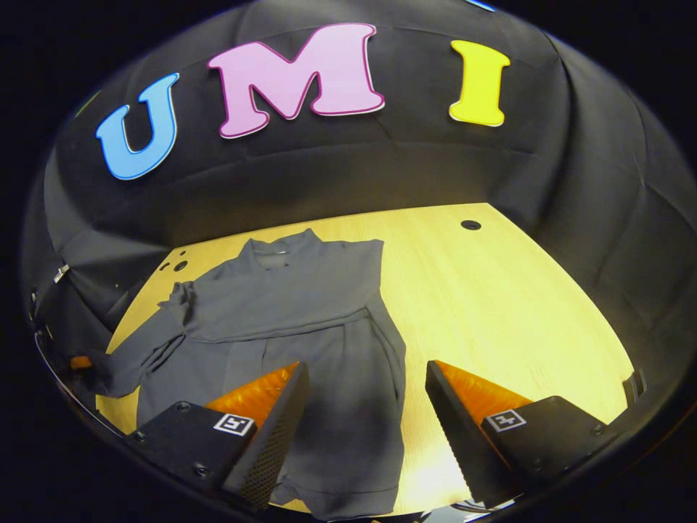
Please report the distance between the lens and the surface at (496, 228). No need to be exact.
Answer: 51 cm
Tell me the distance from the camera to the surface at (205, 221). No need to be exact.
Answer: 60 cm
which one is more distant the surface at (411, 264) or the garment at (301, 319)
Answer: The surface at (411, 264)
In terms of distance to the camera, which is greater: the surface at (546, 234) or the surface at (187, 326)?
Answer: The surface at (546, 234)
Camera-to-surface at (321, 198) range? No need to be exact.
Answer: 59 cm
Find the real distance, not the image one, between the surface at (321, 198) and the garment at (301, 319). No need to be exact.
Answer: 38 cm
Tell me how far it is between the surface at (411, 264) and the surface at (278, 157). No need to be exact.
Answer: 40 cm
